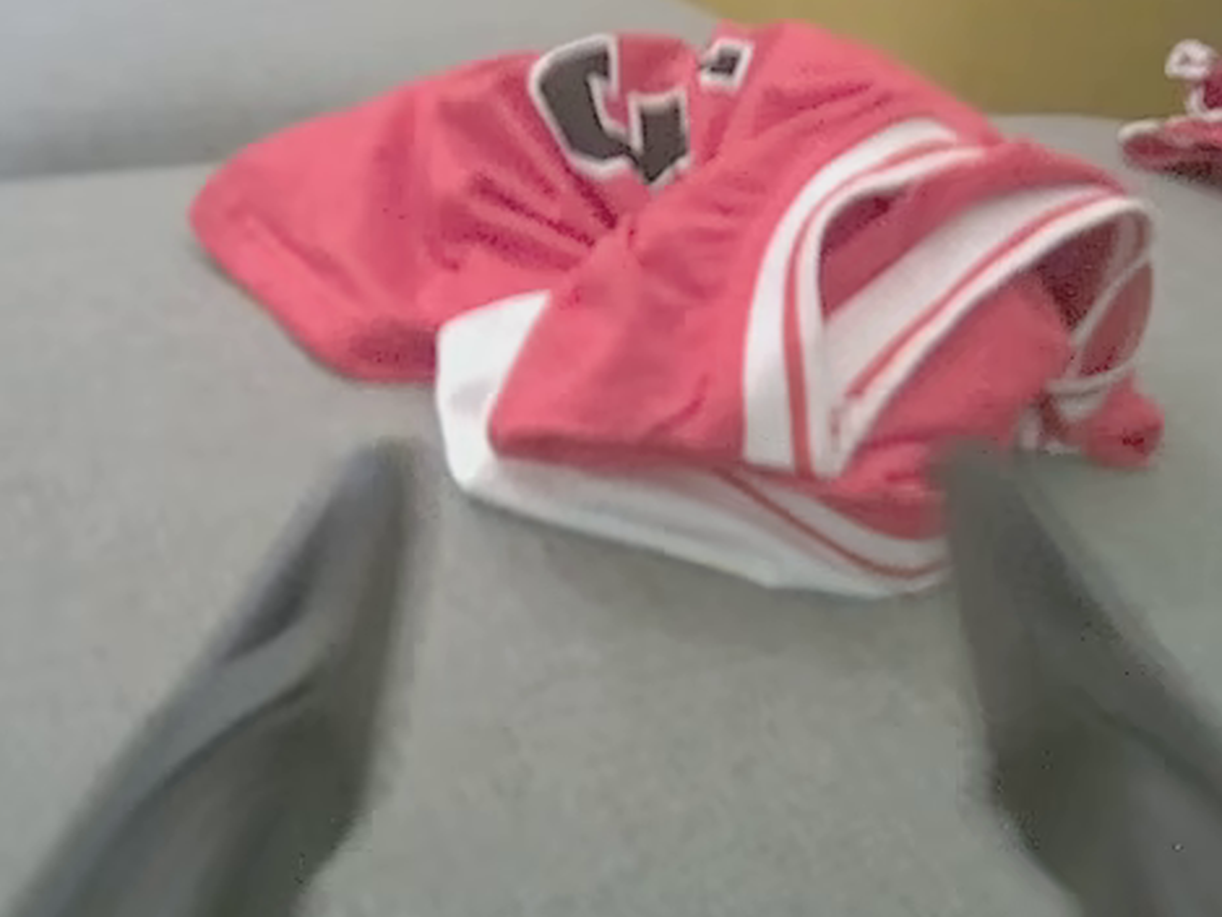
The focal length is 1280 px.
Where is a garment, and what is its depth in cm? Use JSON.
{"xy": [728, 274], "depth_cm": 26.2}
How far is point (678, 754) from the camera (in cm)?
23.2
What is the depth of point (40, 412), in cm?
29.0
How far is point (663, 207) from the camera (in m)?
0.266
